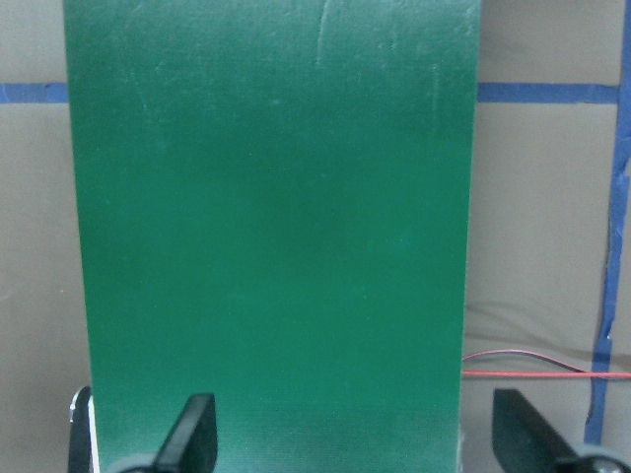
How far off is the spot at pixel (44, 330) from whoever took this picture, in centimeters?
25.9 centimeters.
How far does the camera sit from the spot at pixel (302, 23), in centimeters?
16.1 centimeters.
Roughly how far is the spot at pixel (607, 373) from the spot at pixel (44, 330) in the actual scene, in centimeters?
31.1 centimeters.
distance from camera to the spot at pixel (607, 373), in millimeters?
245 millimeters.
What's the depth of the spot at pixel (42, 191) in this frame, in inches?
9.7 inches.
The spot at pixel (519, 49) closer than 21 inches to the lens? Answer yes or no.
Yes.
